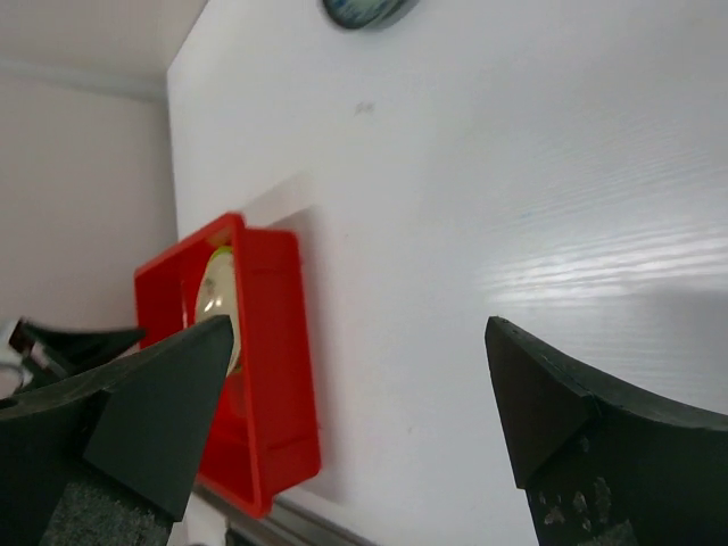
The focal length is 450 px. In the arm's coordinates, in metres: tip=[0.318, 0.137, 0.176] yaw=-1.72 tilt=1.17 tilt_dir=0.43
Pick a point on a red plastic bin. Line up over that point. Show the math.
Red plastic bin: at (262, 449)
Going straight down, the gripper lands at: (589, 306)
Gap right in the picture ≈ -0.264 m
Gap up in the picture ≈ -0.145 m
Picture right, in the arm's axes = (cos(yaw), sin(yaw)) = (cos(-1.72), sin(-1.72)) = (-0.149, -0.989)
Picture up, in the arm's axes = (-sin(yaw), cos(yaw)) = (0.989, -0.149)
Move = gap right × picture right + gap up × picture up = -0.264 × (-0.149, -0.989) + (-0.145) × (0.989, -0.149) = (-0.104, 0.283) m
New position = tip + move = (0.318, 0.137) + (-0.104, 0.283) = (0.214, 0.420) m
Length of the move = √((-0.104)² + 0.283²) = 0.302 m
Lined up already (within 0.02 m)? 0.302 ≥ 0.02, so no
